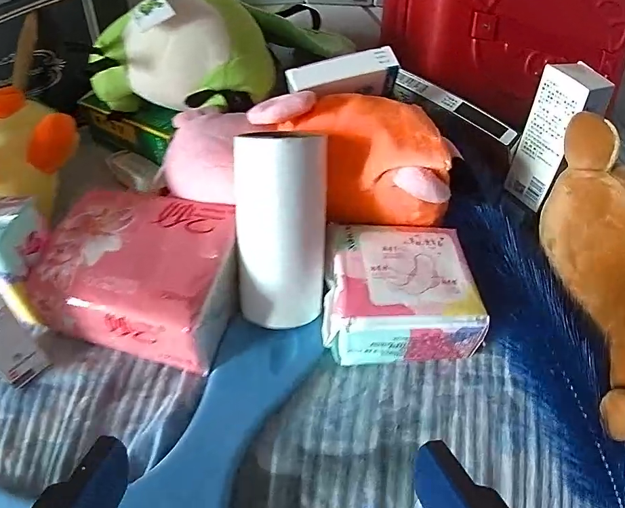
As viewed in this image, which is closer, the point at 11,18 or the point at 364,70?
the point at 364,70

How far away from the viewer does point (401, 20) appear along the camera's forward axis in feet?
1.202

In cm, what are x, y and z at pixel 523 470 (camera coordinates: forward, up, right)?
(18.0, -10.8, 11.7)

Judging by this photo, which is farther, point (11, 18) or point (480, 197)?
point (11, 18)

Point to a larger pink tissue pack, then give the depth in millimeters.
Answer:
(133, 279), 193 millimeters

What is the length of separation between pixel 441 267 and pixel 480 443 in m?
0.095

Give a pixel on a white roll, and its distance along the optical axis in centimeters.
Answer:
(279, 231), 19.8 centimeters

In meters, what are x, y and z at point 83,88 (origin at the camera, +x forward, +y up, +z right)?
(0.369, 0.186, -0.231)

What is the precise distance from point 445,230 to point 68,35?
1.262ft

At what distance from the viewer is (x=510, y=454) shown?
187 mm

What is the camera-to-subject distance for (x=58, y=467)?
0.543ft

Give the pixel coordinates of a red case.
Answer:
(506,7)

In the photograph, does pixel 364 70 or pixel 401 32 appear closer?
pixel 364 70

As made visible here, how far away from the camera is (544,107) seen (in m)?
0.242

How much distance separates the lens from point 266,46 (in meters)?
0.274

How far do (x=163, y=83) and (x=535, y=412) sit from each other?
0.993 feet

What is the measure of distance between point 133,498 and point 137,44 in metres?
0.260

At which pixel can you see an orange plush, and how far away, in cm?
(371, 163), 20.8 cm

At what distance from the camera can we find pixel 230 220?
0.221 meters

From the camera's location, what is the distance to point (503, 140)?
0.897 ft

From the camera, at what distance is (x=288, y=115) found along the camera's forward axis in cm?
22.2
